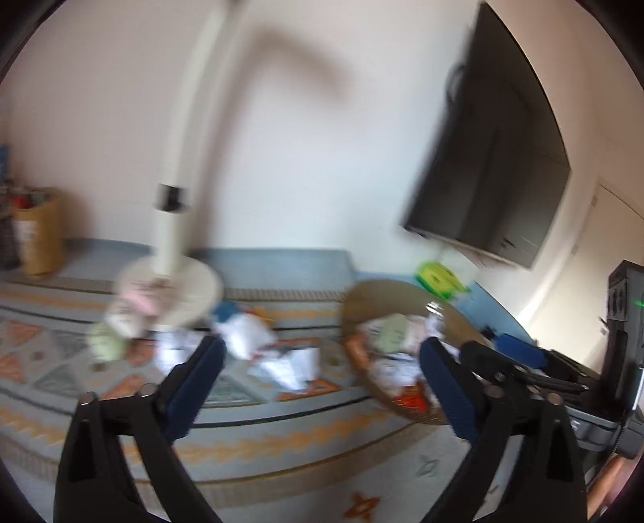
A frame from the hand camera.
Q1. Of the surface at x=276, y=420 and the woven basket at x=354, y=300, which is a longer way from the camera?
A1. woven basket at x=354, y=300

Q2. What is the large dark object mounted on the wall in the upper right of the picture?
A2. It is a flat-screen television.

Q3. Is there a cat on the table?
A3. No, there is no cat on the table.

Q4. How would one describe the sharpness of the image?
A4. Noticeably blurry

